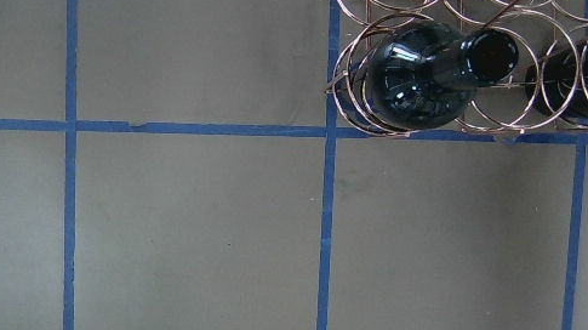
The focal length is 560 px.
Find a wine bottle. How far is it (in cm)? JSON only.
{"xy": [424, 73], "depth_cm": 33.8}
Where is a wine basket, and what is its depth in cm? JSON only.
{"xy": [570, 4], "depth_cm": 52.0}
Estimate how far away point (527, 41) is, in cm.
52.1
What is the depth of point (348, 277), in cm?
53.8
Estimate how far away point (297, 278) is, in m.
0.54
